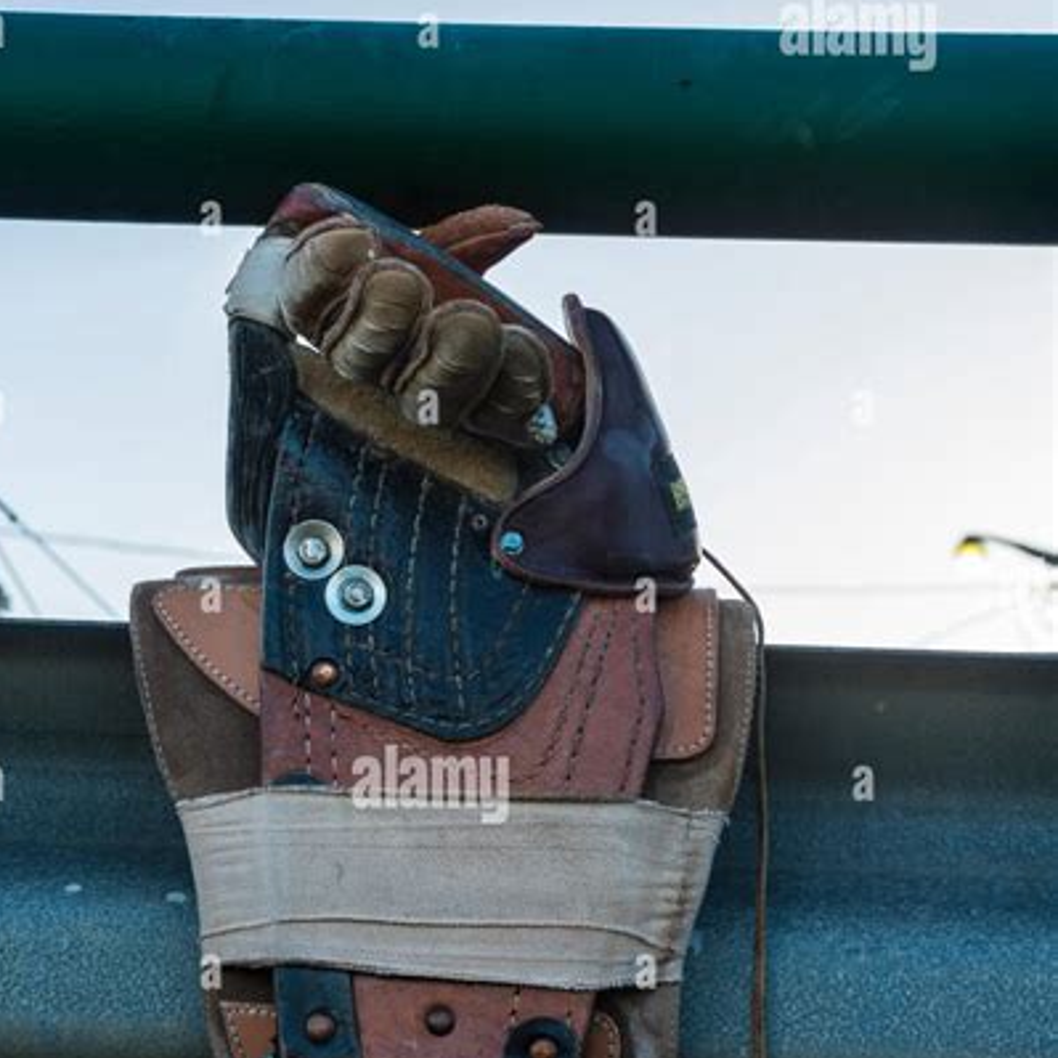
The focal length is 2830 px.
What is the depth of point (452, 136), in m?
1.204
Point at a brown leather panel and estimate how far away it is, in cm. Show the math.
Position in the image: (531, 733)
Edges: (181, 648), (717, 701)
Apparent size = sqrt((717 - 181)**2 + (701 - 648)**2) = 539 px
Actual size ~ 21.9 cm
Depth = focal length * actual size / apparent size = 2830 * 21.9 / 539 = 115.0 cm
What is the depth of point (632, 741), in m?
1.136
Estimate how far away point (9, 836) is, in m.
1.225
